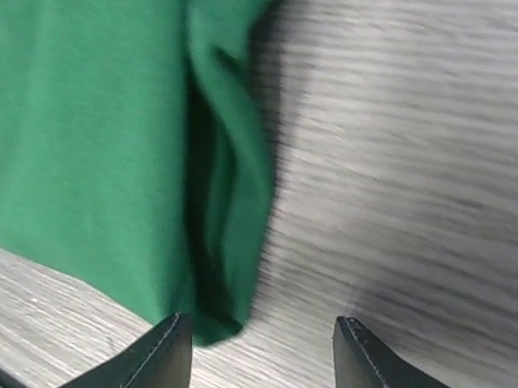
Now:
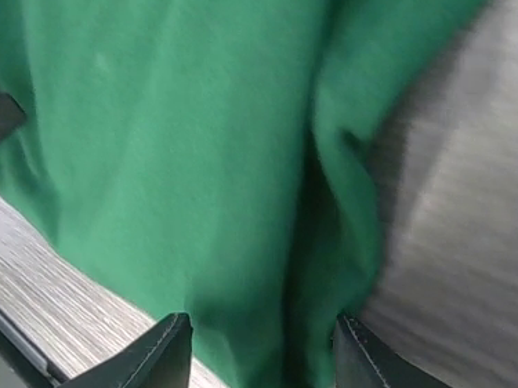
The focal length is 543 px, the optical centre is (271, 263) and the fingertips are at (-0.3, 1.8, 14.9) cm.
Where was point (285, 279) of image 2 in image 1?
[185, 207]
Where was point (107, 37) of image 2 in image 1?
out of view
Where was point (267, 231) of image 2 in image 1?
[163, 158]
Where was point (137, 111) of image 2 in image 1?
[32, 64]
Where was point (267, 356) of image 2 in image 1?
[181, 288]
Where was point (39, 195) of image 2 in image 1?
out of view
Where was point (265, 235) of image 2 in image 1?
[162, 162]
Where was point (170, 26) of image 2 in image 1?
out of view
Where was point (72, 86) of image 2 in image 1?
out of view
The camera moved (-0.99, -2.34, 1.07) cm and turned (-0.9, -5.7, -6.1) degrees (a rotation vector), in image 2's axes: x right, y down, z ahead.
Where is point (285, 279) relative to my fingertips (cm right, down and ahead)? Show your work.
In image 1: (185, 207)
Lens distortion: small
Corrected for the turn = (185, 207) rotated by (0.9, 5.7, 6.1) degrees = (246, 193)
Disparity in y = 193 - 279 = -86 px
Pixels from centre = 193 - 263 = -70 px
Depth = (focal length · move down - pixels from centre · move ahead) / disparity = (543 · (-2.34) - (-70) · 1.07) / (-86) = (-1270.62 - (-74.9)) / (-86) = -1195.72 / (-86) = 13.9 cm
Right of the camera = (x - centre x) · depth / focal length = (285 - 271) · 13.9 / 543 = 0.4 cm
Down from the camera = (y - centre y) · depth / focal length = (279 - 263) · 13.9 / 543 = 0.4 cm
From the fingertips = (right, down, depth) - fingertips = (0.4, 0.4, 13.9) - (-0.3, 1.8, 14.9) = (0.7, -1.4, -1.0) cm
Would closing now pinch that exact spot? maybe
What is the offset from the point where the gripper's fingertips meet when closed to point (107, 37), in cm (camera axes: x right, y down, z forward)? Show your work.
In image 1: out of view, so can't triangulate
Depth ≈ 16.6 cm
Right of the camera = (x - centre x) · depth / focal length = (107 - 271) · 16.6 / 543 = -5.0 cm
Down from the camera = (y - centre y) · depth / focal length = (37 - 263) · 16.6 / 543 = -6.9 cm
From the fingertips = (right, down, depth) - fingertips = (-5.0, -6.9, 16.6) - (-0.3, 1.8, 14.9) = (-4.7, -8.7, 1.7) cm
Would closing now pinch that exact spot? no
